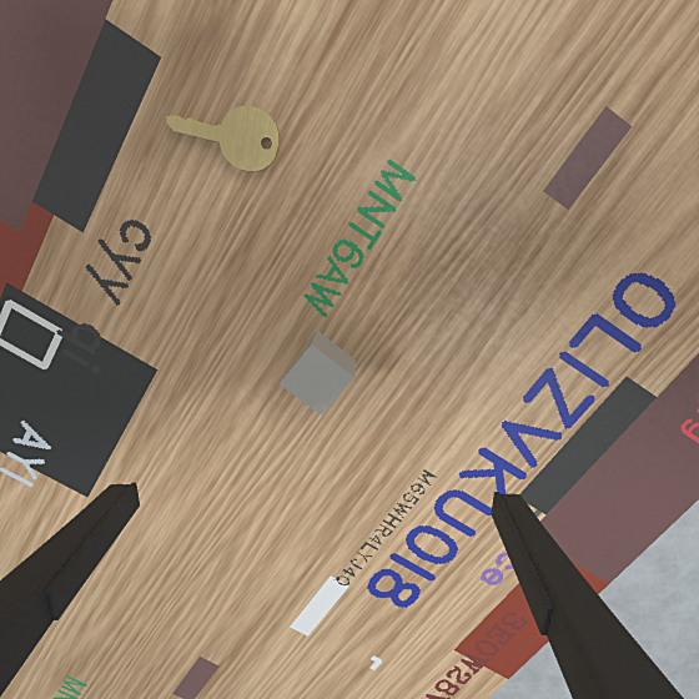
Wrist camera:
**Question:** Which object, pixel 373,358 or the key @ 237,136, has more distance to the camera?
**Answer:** pixel 373,358

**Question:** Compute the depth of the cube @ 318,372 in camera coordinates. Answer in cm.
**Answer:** 16.7 centimetres

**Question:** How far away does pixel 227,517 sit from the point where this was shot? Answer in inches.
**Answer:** 8.3 inches

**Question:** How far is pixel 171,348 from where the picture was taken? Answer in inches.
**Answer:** 7.4 inches

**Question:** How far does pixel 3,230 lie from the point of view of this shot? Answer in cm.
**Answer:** 17.5 centimetres

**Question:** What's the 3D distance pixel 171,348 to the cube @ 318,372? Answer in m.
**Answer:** 0.066 metres

